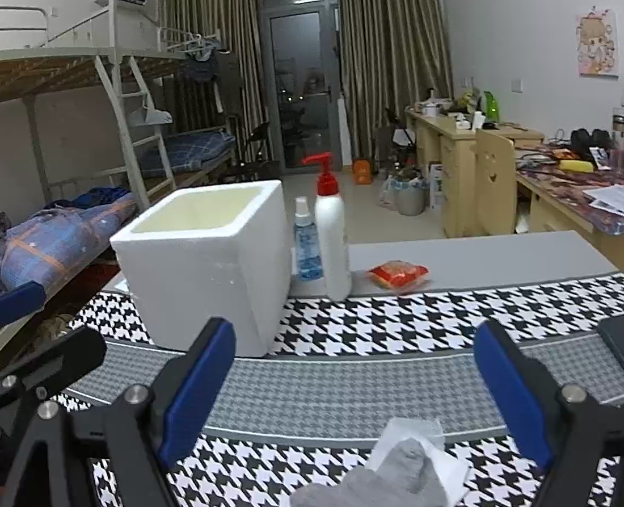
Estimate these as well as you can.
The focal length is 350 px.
Find the distance between the spot at pixel [95, 206] and the spot at pixel [316, 323]. (in inches) No need to be exact. Tell me briefly.

Just about 73 inches.

Find the distance between the spot at pixel [245, 318] and the spot at pixel [449, 294]. (in inches) No need to be exact. Tell me briefly.

Just about 11 inches.

Find the distance between the spot at pixel [182, 415] and the spot at pixel [131, 163]. (in inches) No need to be exact. Tell me briefly.

Just about 79 inches.

Distance from camera: which is greater, the spot at pixel [449, 294] or the spot at pixel [131, 163]? Answer in a sentence.

The spot at pixel [131, 163] sits farther back.

